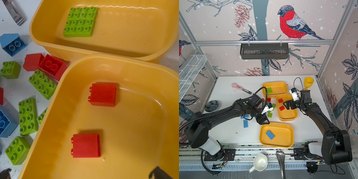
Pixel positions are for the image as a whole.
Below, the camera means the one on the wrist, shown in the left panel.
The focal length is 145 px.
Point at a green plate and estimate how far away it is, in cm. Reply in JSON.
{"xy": [80, 21], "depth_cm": 30.6}
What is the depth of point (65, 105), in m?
0.223
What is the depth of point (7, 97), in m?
0.315
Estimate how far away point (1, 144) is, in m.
0.278
